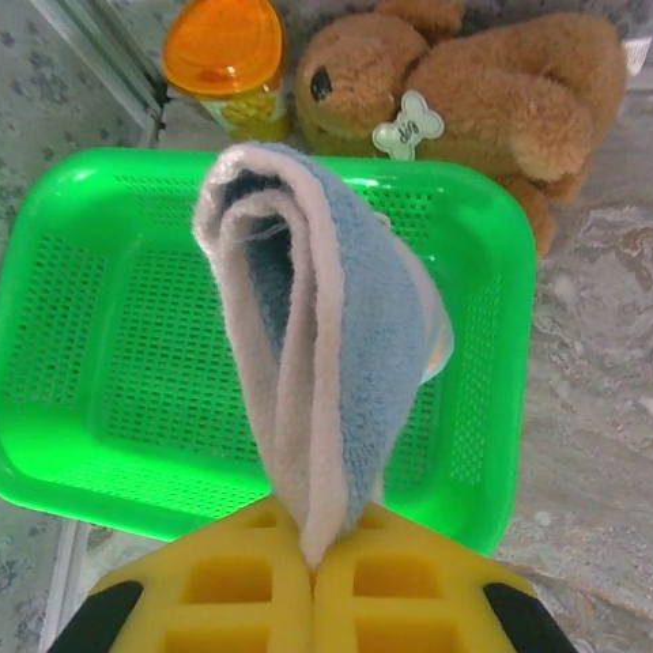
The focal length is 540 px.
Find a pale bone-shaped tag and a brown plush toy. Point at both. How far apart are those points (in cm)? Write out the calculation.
Pale bone-shaped tag: at (416, 123), depth ≈ 36.6 cm
Brown plush toy: at (525, 95), depth ≈ 32.0 cm
Difference in the image plane ≈ 5.6 cm
Depth difference = 36.6 - 32.0 = 4.6 cm
Total distance = √(difference in the image plane² + depth difference²) = √(5.6² + 4.6²) = 7.2 cm
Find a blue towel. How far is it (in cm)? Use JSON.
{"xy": [339, 327], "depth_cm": 7.1}
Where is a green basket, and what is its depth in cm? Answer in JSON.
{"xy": [105, 418], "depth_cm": 46.1}
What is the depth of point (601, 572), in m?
0.365
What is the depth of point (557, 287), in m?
0.410
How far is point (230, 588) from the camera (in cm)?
7.2
